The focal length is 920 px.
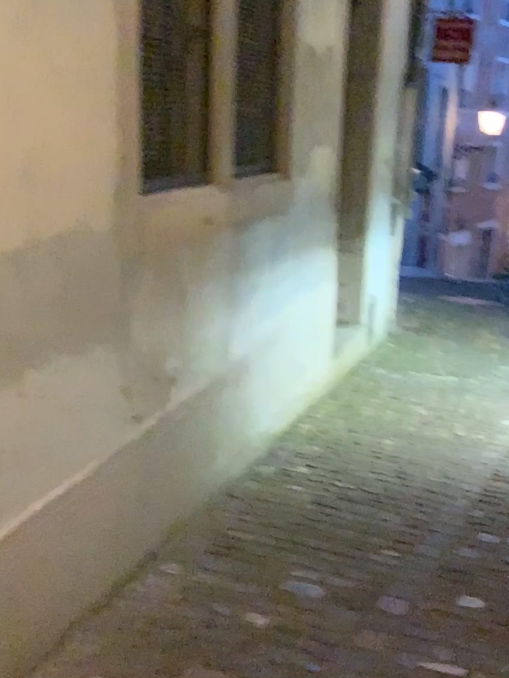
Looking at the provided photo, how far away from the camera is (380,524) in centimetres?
315

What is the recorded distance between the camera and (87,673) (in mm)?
2105

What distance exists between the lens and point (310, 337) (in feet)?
15.6

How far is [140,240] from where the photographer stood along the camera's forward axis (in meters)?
2.54

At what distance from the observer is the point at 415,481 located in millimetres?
3624

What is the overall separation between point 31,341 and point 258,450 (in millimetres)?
2001

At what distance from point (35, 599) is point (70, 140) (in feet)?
3.43

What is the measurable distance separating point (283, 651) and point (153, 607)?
0.39 metres

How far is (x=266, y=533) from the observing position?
304cm

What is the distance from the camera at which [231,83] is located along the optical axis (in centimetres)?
324

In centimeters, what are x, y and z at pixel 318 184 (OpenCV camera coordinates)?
(32, -78, 464)

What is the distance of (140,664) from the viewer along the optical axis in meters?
2.17

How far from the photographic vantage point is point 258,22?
3482mm

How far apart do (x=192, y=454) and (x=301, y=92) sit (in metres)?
1.86

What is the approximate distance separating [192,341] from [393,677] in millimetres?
1260

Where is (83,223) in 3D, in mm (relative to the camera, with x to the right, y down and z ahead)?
(-406, -274, 2193)

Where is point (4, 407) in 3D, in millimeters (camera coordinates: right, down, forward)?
(-518, 141, 1918)
